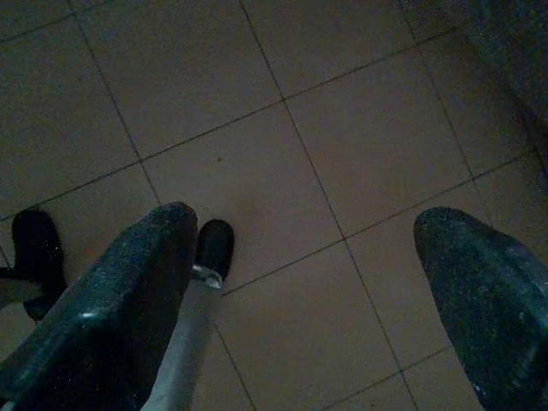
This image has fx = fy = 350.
The range from the camera to point column 190, row 43 is 67.0 centimeters.
In the real scene, point column 345, row 318 and point column 190, row 43 are separated by 62.9 centimeters, point to point.
The range from the camera to point column 314, row 127 is 70.1 centimeters.
In camera coordinates, point column 116, row 65 has a depth of 65.5 centimeters.
Point column 152, row 263 is at a depth of 6.5 centimeters.
